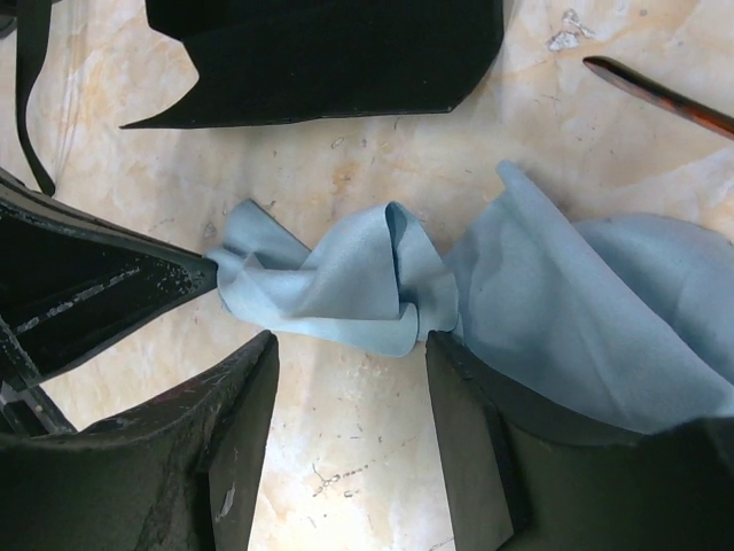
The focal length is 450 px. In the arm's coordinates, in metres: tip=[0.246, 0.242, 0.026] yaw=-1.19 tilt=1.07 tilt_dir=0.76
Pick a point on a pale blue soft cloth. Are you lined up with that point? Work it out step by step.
Pale blue soft cloth: pixel (608, 312)
Going straight down, the gripper lands at: (370, 339)
Gap right in the image: about 0.075 m
Gap up in the image: about 0.009 m
Image right, in the arm's axes = (cos(yaw), sin(yaw)) = (cos(-1.19), sin(-1.19)) = (0.372, -0.928)
Image up, in the arm's axes = (-sin(yaw), cos(yaw)) = (0.928, 0.372)
Move = gap right * image right + gap up * image up = 0.075 * (0.372, -0.928) + 0.009 * (0.928, 0.372) = (0.036, -0.066) m
Target = tip + move = (0.246, 0.242) + (0.036, -0.066) = (0.282, 0.176) m
Distance to move = sqrt(0.036^2 + (-0.066)^2) = 0.075 m
Lined up (within 0.02 m)? 0.075 >= 0.02, so no
